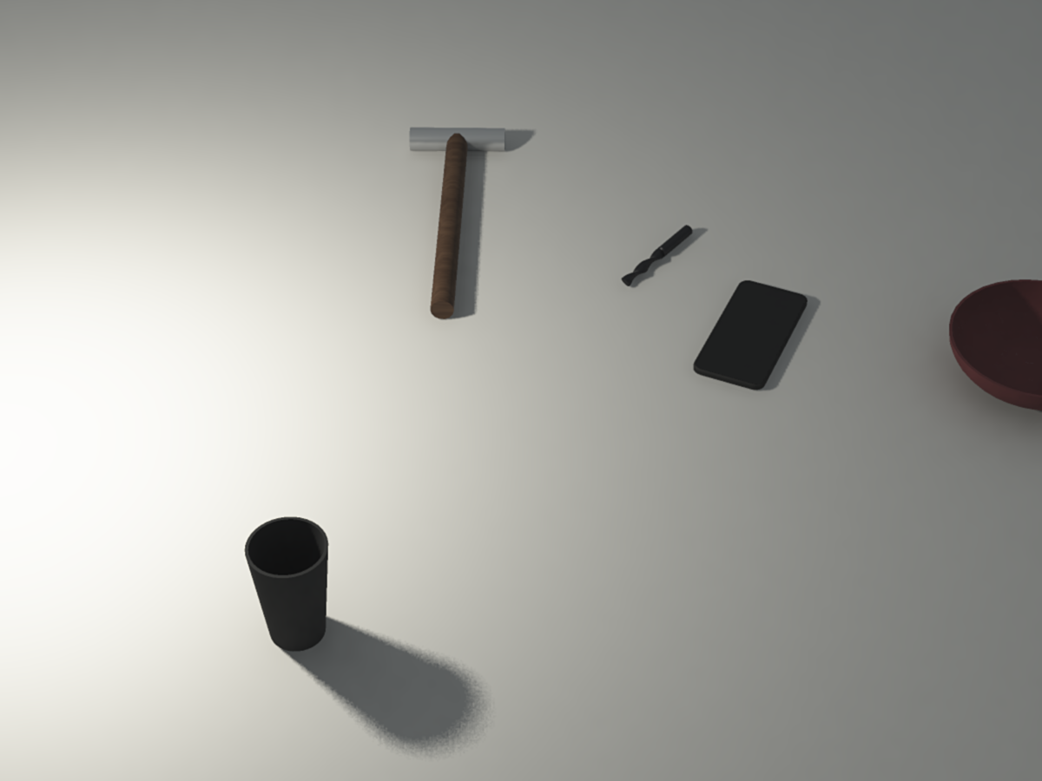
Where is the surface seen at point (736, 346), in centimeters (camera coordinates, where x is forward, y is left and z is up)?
(196.3, -22.1, 4.5)

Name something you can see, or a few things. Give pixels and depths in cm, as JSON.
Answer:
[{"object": "cup", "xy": [292, 594], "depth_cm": 162.1}]

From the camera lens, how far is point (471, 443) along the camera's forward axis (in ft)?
6.147

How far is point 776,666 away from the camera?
1665 millimetres

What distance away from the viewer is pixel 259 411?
1.910m

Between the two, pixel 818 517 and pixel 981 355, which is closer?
pixel 818 517

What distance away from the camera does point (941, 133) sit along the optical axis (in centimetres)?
225.2

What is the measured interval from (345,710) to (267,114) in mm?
907

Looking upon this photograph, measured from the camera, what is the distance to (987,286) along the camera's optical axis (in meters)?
1.965

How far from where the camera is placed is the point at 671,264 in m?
2.076

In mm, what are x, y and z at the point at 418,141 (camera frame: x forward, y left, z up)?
(2218, 118, 287)

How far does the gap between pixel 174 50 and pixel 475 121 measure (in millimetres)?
412

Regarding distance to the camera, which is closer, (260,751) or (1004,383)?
(260,751)

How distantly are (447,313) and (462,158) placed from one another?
25.8 cm

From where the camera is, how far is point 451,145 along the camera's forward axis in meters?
2.201

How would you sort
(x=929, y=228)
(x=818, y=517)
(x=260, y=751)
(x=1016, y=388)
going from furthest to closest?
(x=929, y=228)
(x=1016, y=388)
(x=818, y=517)
(x=260, y=751)

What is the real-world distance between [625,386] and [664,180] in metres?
0.352

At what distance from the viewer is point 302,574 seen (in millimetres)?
1605
